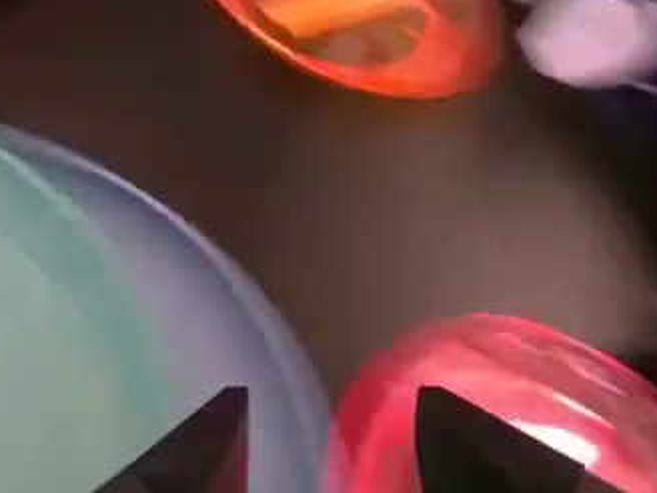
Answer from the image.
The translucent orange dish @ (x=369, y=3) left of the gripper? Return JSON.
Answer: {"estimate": false}
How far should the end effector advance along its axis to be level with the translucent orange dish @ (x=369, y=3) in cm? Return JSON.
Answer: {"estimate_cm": 27.6}
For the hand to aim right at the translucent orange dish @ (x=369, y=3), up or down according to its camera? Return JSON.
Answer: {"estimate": "up"}
